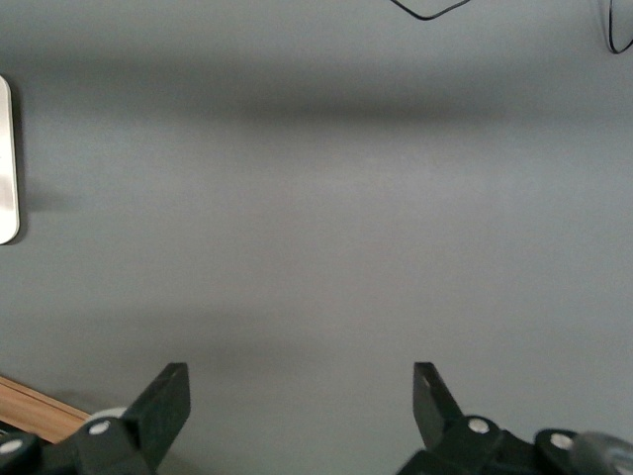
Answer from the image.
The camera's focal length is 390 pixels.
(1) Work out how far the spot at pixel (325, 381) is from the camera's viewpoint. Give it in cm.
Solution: 62.8 cm
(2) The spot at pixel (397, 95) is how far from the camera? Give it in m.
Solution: 0.571 m
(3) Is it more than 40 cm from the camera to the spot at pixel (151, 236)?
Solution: Yes
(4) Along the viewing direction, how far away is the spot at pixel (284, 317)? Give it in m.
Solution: 0.610 m
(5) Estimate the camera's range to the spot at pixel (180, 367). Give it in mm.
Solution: 136 mm
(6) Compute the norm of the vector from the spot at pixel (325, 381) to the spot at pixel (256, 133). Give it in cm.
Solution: 40.0 cm
